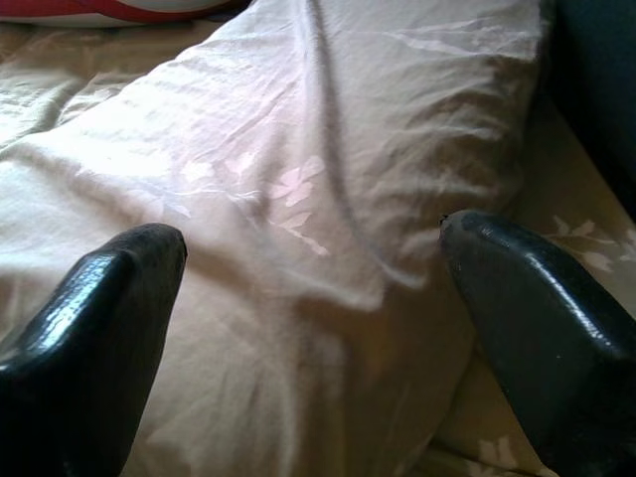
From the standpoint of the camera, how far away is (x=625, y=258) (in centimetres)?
32.0

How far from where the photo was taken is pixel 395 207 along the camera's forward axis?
0.690ft

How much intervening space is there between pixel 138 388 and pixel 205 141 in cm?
22.0

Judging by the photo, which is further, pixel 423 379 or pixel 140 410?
pixel 423 379

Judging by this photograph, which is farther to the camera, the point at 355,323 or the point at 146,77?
the point at 146,77

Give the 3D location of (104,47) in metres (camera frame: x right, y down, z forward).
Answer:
(-0.324, -0.283, 0.601)

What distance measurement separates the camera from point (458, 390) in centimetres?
25.0

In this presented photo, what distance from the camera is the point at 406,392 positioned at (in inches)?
7.36

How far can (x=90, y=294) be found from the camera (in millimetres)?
62

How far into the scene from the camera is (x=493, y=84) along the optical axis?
0.290 m

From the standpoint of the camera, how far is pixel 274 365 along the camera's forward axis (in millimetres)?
155

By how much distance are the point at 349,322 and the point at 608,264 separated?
268 millimetres

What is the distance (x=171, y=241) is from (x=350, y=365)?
9.9 centimetres

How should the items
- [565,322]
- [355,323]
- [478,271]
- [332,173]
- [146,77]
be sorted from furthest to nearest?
[146,77]
[332,173]
[355,323]
[478,271]
[565,322]

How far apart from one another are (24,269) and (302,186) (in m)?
0.157

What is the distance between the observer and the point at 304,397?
0.151 m

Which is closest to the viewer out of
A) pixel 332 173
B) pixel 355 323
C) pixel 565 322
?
pixel 565 322

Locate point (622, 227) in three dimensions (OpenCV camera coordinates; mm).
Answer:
(264, -5, 338)

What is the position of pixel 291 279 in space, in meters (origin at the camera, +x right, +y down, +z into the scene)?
(-0.011, 0.020, 0.173)

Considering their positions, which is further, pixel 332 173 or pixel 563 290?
pixel 332 173

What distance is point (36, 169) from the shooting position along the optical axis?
0.869ft

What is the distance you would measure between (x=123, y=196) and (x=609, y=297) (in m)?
0.233
